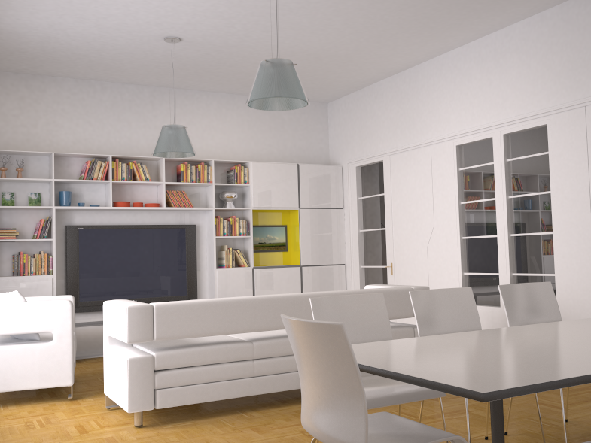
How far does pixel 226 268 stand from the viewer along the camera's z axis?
9040 mm

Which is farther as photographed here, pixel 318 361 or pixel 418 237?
pixel 418 237

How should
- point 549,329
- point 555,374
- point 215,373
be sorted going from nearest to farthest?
point 555,374, point 549,329, point 215,373

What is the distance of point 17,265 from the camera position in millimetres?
7948

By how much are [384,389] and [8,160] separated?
640cm

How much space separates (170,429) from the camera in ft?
15.1

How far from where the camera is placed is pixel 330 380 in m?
2.39

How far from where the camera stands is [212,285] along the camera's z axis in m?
9.02

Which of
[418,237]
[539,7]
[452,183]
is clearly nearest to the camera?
[539,7]

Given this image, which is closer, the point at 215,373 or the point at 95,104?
the point at 215,373

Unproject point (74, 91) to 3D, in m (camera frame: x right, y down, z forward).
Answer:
(-2.82, -1.66, 8.64)

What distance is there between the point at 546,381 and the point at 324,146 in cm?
831

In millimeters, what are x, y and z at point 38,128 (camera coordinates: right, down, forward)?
(-3182, -1157, 8423)

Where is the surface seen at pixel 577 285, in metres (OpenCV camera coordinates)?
(2.64, 0.60, 6.14)

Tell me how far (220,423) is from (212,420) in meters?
0.14

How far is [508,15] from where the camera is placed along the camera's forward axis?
260 inches

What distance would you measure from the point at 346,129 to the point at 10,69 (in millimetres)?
4515

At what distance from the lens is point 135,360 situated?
4.63 metres

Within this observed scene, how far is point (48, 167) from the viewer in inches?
330

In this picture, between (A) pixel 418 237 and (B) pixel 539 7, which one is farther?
(A) pixel 418 237

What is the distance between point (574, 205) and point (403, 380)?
446 centimetres

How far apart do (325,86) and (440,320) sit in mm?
5903

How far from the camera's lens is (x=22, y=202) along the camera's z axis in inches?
323
